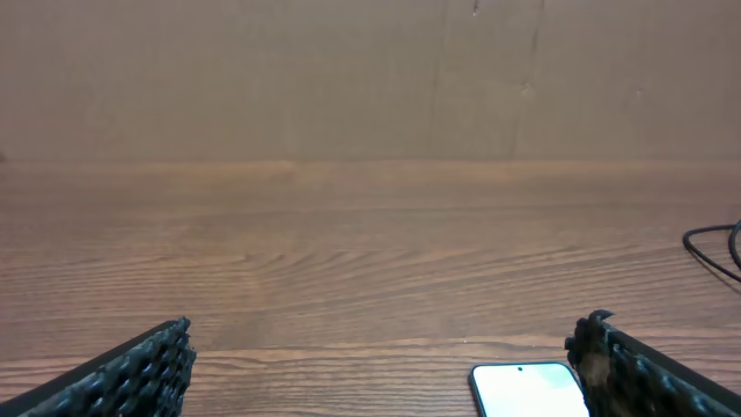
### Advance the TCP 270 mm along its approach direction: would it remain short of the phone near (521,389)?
Nope.

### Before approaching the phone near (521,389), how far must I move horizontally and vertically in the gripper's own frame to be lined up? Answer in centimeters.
right by 10.5, down by 15.6

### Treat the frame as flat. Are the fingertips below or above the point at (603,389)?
Above.

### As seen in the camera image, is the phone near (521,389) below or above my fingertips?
Below.

